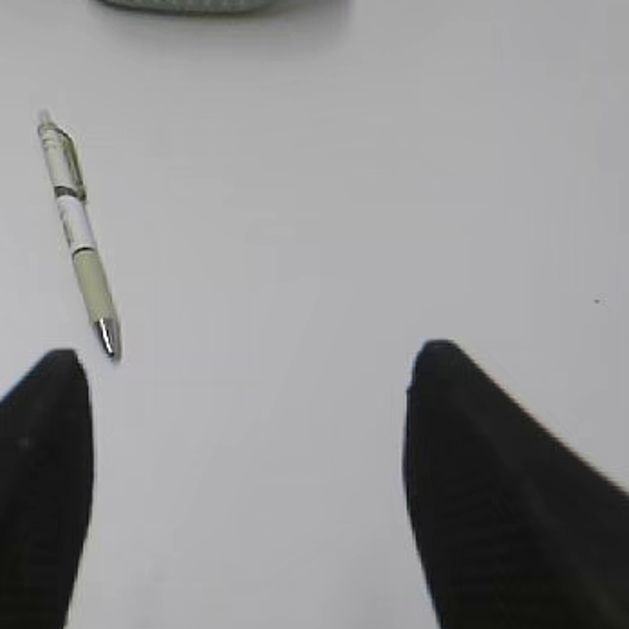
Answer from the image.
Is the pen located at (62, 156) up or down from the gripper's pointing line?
down
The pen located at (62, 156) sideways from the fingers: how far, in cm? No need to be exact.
9 cm to the left
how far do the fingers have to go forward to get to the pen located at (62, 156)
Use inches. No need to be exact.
12 in
